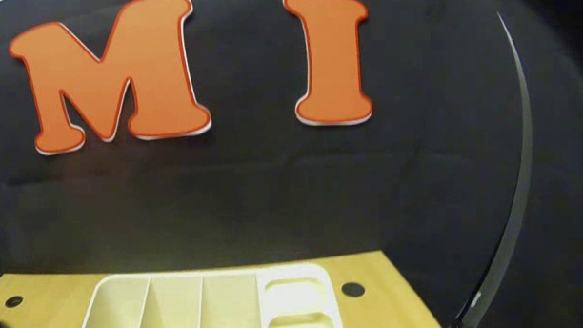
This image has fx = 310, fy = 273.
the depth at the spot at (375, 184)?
0.656 m

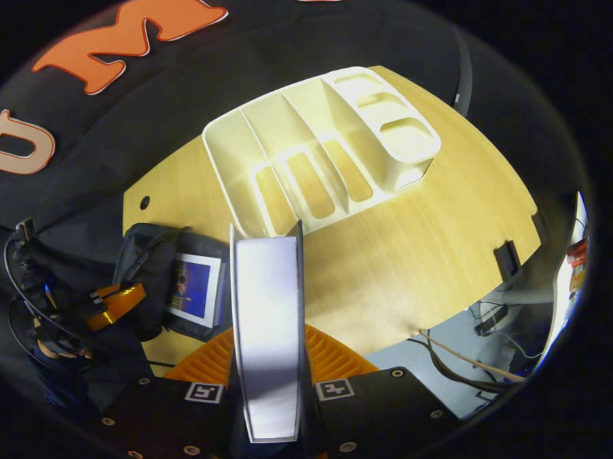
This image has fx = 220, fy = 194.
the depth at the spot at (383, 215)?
0.406 m

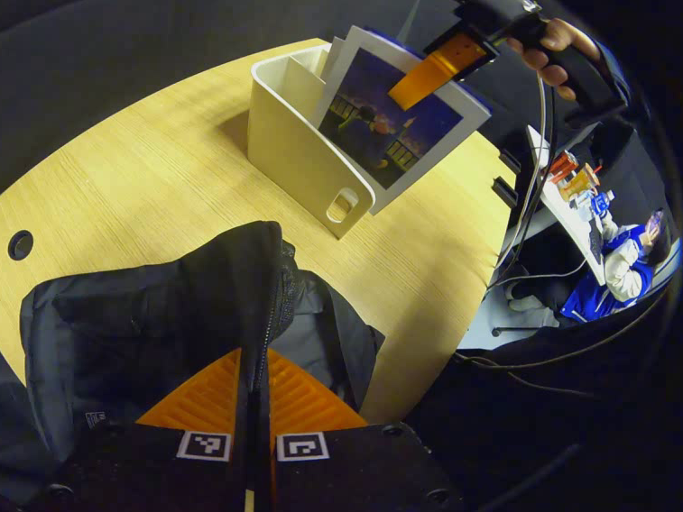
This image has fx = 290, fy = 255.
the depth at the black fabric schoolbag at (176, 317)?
0.283 m

